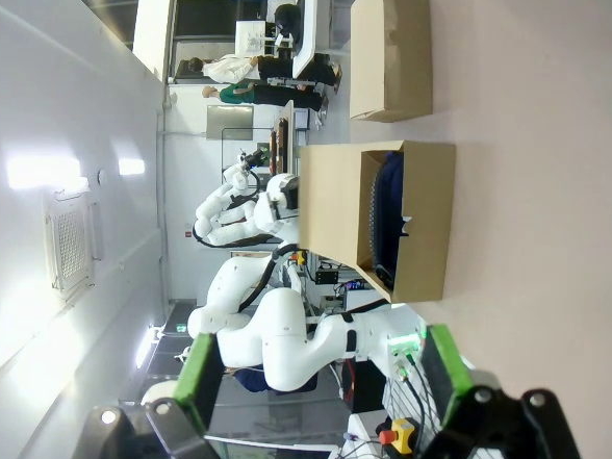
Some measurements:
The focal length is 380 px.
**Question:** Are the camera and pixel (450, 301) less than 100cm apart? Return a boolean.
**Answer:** True

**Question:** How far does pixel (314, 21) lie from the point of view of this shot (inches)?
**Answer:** 61.1in.

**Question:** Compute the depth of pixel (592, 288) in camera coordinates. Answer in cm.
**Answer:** 27.0cm.

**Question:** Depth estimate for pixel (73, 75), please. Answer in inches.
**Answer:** 98.1in.

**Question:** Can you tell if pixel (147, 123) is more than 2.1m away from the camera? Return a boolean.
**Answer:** True

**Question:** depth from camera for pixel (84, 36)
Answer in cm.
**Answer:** 258.8cm.

